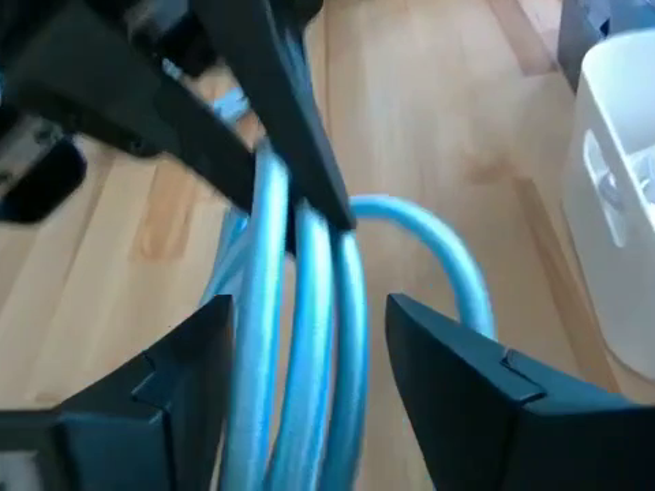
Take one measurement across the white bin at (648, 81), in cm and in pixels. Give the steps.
Real size ≈ 14.7 cm
Edges: (639, 32), (639, 373)
Size in pixels = 373 - 32 = 341 px
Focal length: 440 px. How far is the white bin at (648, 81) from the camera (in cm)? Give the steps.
Distance from the camera = focal length · real size / size in pixels = 440 · 14.7 / 341 = 19.0 cm
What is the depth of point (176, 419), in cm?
6.1
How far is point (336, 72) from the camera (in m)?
0.38
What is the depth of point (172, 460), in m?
0.06
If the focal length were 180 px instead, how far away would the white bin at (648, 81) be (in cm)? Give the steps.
Distance from the camera = focal length · real size / size in pixels = 180 · 14.7 / 341 = 7.8 cm
